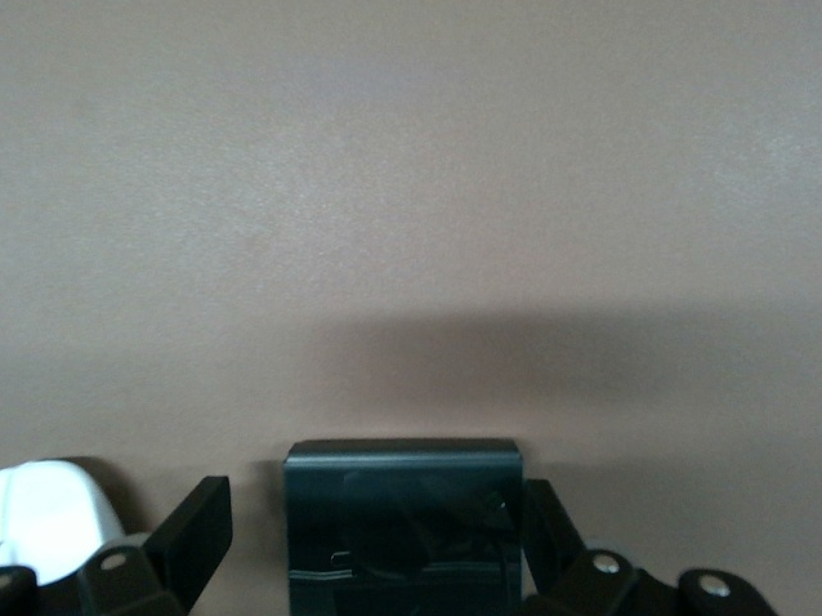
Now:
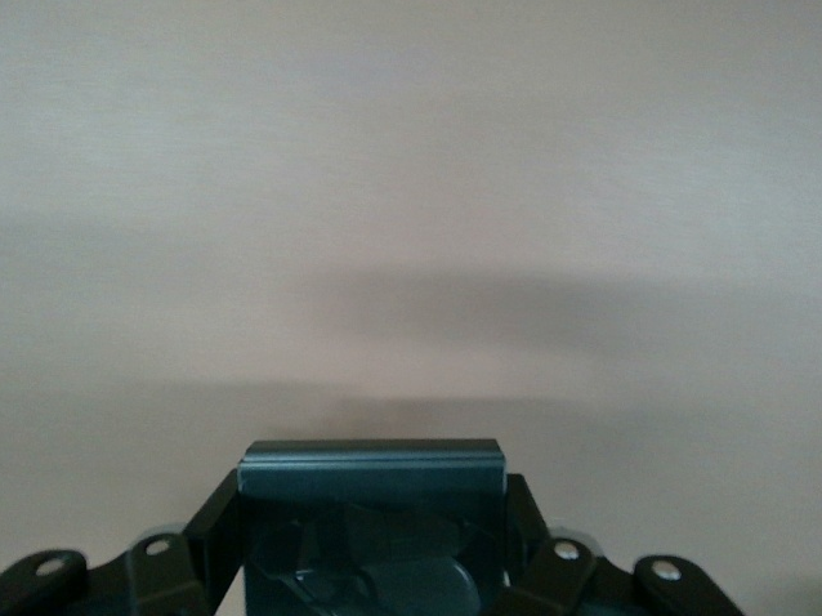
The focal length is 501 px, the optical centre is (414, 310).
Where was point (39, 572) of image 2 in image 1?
on the gripper
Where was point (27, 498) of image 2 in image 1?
[806, 408]
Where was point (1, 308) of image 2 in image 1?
[773, 145]
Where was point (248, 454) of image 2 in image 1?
moved
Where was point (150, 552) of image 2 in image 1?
on the gripper
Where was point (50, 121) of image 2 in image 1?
out of view
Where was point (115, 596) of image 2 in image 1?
on the gripper
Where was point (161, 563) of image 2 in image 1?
on the gripper
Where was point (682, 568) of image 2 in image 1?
on the gripper
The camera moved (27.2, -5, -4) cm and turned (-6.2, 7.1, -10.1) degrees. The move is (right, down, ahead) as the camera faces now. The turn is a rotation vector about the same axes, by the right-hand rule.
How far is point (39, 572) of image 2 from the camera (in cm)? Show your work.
Same point in image 1: it moves with the camera, so can't triangulate
Estimated depth ≈ 9.9 cm
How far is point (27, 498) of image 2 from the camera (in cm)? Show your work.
Same point in image 1: (806, 408)
Lens distortion: small
Without the rotation = (806, 408) rotated by (6.2, -7.1, 10.1) degrees = (692, 403)
Parallax in x = 692 - 27 = 665 px
Pixels from centre = 692 - 414 = 278 px
Depth = (focal length · move right - pixels from centre · move ahead) / parallax = (501 · 27.2 - 278 · (-4)) / 665 = (13627.2 - (-1112)) / 665 = 14739.2 / 665 = 22.2 cm
